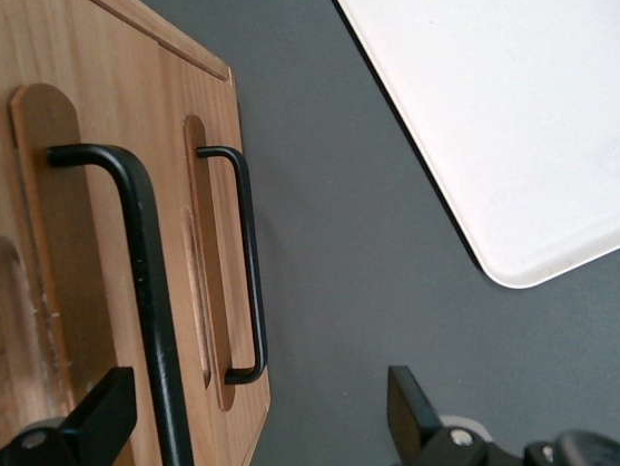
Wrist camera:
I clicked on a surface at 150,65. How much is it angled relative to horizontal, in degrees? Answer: 89°
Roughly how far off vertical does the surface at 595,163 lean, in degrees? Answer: 90°
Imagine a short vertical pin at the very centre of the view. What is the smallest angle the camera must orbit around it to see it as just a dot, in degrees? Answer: 13°
